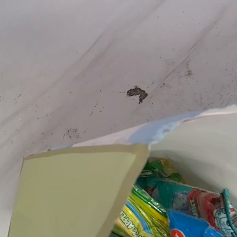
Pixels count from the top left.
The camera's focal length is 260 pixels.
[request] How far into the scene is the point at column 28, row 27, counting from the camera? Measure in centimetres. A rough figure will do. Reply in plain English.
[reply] In this image, the depth of the point at column 28, row 27 is roughly 47 cm.
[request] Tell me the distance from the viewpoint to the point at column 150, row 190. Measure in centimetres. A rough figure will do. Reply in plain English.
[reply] The distance between the lens and the point at column 150, row 190 is 26 cm.
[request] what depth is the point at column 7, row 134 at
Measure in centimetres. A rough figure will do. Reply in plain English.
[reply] The range from the camera to the point at column 7, row 134 is 41 cm.
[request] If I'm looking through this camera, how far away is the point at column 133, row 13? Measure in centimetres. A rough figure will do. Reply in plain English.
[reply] The point at column 133, row 13 appears at a camera distance of 49 cm.
